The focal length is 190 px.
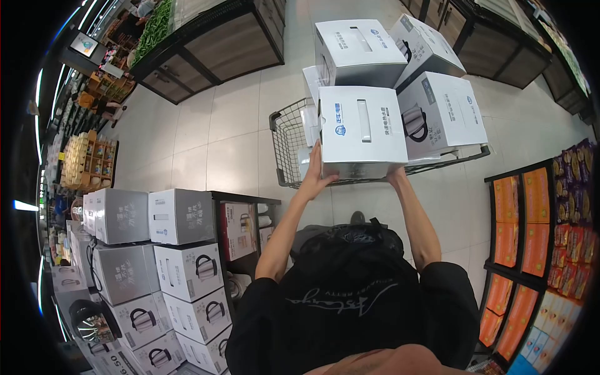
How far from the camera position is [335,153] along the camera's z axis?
1.235ft

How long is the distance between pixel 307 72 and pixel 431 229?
0.61 meters

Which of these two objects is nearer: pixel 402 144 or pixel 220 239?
pixel 402 144

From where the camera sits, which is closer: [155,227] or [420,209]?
[420,209]

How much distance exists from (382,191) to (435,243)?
3.047ft

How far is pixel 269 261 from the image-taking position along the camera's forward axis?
426 millimetres

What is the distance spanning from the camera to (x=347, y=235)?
488mm

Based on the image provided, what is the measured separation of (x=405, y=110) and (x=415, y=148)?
0.14m

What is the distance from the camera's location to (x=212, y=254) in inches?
25.35

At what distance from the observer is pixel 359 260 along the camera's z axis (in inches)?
15.43

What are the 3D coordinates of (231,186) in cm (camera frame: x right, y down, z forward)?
(-75.5, -2.0, 170.8)

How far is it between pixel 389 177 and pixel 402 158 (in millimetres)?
139

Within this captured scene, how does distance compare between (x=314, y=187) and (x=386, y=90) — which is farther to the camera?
(x=314, y=187)

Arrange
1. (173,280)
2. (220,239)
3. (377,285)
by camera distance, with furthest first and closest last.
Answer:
(220,239) → (173,280) → (377,285)

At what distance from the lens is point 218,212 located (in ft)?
2.44

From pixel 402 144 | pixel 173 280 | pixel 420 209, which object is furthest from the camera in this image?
pixel 173 280

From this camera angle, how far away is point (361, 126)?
1.231ft

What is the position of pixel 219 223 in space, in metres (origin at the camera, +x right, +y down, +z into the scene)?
(-0.391, 0.148, 0.747)

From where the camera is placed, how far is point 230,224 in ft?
2.73

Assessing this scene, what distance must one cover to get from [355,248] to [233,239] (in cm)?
63.2

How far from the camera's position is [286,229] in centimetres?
47.0

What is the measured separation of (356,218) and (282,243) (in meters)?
1.05

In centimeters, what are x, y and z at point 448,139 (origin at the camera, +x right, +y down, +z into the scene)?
(29.9, -10.7, 33.2)
